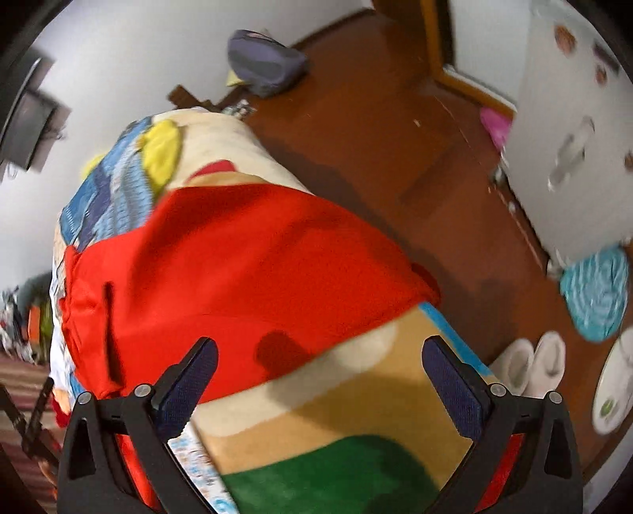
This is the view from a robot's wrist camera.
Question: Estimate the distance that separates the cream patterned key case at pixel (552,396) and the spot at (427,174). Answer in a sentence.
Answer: There isn't a cream patterned key case in this view.

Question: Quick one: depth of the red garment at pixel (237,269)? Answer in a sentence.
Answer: I'd estimate 16.8 cm.

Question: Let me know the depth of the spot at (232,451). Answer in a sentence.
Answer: That's 11.8 cm.

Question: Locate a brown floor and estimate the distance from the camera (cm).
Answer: (376,131), 78.1 cm

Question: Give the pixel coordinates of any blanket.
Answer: (336,411)

